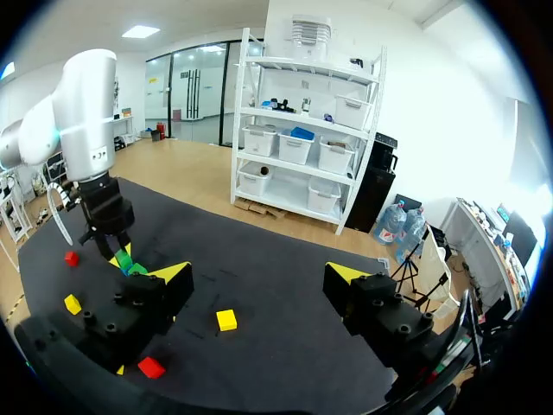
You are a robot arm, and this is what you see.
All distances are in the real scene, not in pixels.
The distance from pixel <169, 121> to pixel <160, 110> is 44.4cm.
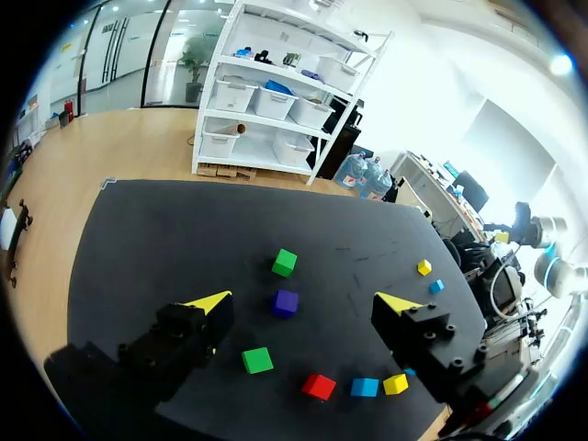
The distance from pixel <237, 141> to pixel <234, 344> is 185.1cm.
